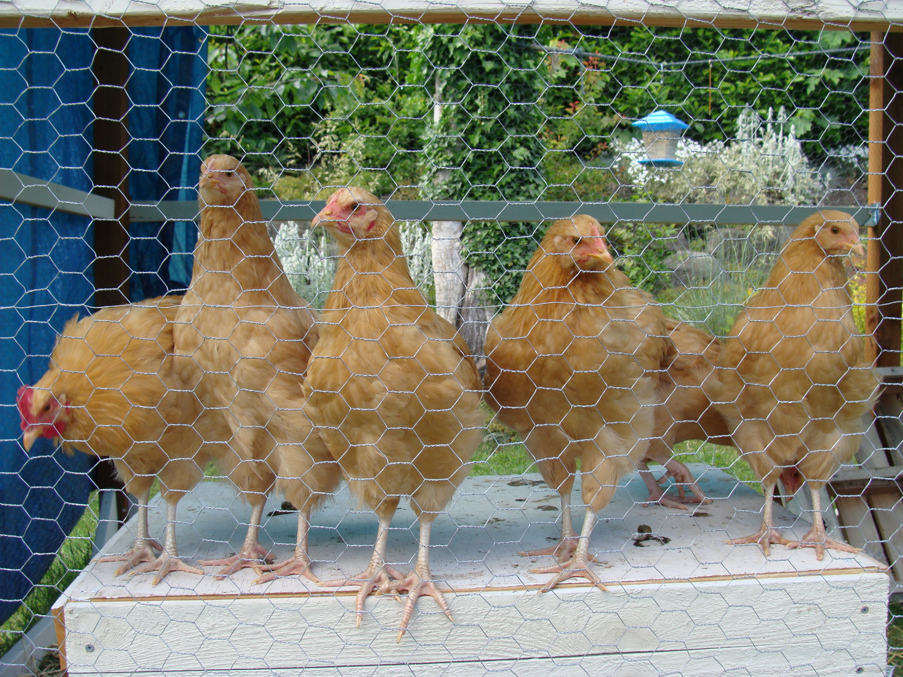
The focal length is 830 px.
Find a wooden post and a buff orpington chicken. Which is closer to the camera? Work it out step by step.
Wooden post: pixel (873, 197), depth ~ 99.4 cm
Buff orpington chicken: pixel (389, 390), depth ~ 72.1 cm
Compare the depths: 72.1 < 99.4
Answer: buff orpington chicken
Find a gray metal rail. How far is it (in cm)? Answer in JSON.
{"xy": [530, 210], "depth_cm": 93.2}
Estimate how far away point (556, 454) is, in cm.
82.6
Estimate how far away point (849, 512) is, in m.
1.019
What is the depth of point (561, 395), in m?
0.781
